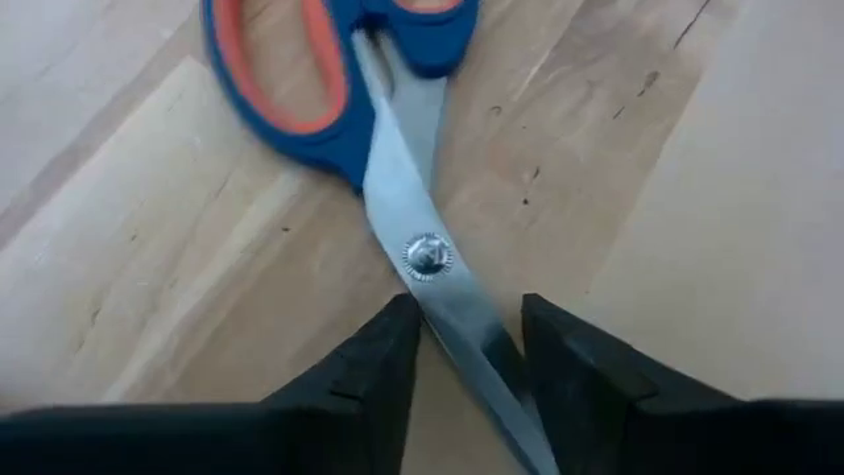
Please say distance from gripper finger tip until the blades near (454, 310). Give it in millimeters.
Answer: 6
